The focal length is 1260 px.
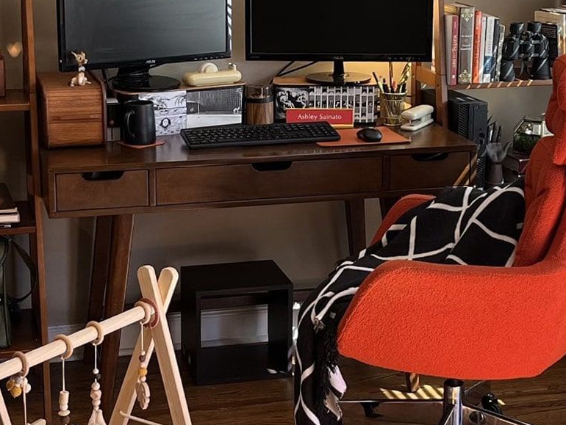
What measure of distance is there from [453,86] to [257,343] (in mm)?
988

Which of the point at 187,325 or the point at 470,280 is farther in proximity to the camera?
the point at 187,325

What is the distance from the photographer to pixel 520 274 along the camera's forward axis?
2.73 metres

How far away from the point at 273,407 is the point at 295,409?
1.75ft

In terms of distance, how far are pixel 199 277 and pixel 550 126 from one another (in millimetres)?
1422

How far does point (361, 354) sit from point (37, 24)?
5.11 ft

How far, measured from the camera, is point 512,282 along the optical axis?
273 cm

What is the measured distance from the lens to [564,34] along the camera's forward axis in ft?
12.7

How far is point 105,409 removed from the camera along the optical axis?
363 cm

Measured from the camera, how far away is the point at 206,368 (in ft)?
12.3

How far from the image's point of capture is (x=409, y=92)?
3.96 meters

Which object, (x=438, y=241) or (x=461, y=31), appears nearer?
(x=438, y=241)

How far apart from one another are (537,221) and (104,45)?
4.62 ft

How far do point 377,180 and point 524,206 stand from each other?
0.67 m

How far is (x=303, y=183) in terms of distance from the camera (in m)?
3.50

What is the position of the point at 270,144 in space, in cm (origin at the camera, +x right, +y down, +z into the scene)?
(-3, -19, 351)

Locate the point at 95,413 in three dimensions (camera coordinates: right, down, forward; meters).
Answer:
(-0.39, 0.43, 2.74)

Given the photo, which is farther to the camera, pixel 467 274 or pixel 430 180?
pixel 430 180

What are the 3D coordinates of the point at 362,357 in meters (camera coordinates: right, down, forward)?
(0.18, 0.32, 2.83)

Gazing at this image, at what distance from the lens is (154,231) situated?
13.1ft

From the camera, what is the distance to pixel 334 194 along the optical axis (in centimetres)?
354
